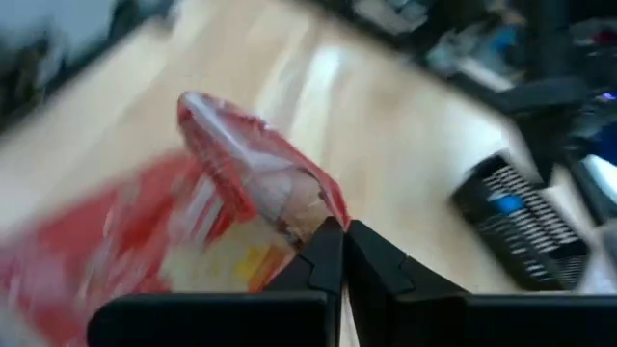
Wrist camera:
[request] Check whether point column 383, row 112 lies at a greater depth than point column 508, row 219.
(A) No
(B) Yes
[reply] (B)
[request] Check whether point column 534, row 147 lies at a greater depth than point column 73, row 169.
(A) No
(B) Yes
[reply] (B)
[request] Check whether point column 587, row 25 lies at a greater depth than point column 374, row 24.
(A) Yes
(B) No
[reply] (B)
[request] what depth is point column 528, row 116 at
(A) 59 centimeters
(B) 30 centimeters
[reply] (B)
